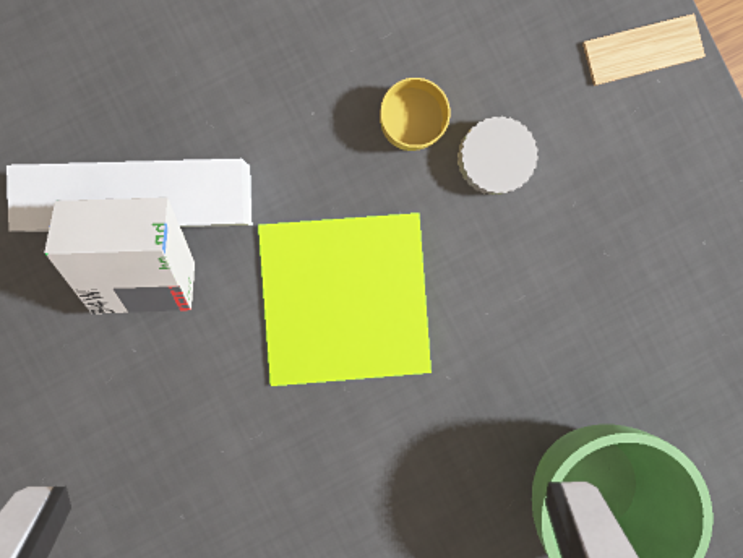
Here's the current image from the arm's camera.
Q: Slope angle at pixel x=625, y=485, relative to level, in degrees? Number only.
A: 0
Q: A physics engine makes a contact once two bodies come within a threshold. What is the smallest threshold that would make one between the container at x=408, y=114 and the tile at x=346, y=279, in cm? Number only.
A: 3.7
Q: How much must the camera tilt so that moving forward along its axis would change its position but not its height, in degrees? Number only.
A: 86
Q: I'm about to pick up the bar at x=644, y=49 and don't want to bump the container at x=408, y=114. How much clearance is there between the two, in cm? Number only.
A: 9.4
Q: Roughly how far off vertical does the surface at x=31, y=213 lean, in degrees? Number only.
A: 90
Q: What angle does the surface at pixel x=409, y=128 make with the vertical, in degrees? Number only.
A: 90
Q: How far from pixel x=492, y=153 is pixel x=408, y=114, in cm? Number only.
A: 5.5
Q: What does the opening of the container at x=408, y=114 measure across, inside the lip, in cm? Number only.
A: 3.8
